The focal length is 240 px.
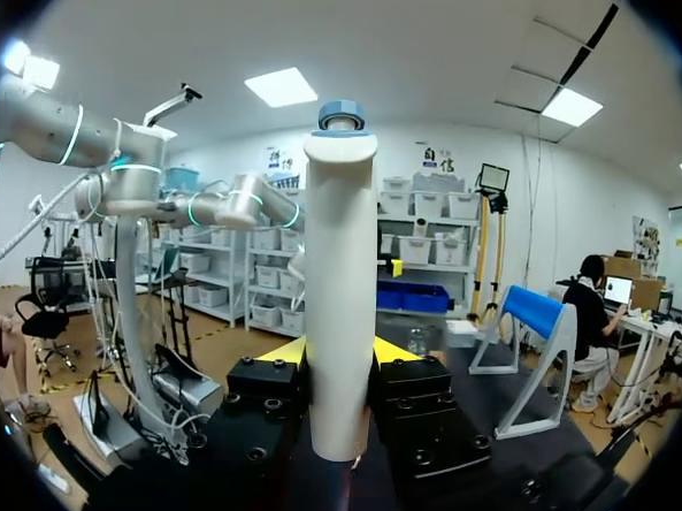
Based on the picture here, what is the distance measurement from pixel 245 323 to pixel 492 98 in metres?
3.662

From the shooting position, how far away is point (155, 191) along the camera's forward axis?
370 millimetres

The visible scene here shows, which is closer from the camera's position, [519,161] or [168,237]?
[519,161]

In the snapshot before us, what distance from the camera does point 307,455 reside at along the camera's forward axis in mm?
299

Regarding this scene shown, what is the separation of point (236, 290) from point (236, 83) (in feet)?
8.088

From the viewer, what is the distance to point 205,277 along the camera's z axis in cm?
279.0

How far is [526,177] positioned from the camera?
7.116 ft

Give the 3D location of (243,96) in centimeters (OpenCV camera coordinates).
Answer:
(-109.4, -177.2, 212.4)

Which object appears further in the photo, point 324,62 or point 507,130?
point 507,130

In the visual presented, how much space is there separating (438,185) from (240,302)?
2.751 metres

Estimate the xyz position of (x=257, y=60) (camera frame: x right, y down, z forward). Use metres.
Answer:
(-0.741, -1.709, 1.526)

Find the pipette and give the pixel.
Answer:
[338,294]

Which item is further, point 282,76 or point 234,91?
point 234,91

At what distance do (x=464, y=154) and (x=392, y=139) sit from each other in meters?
0.868

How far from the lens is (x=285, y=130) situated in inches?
117.19

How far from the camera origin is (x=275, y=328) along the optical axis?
249.1cm

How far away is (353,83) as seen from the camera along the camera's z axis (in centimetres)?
193.3

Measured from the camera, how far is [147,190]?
346 mm
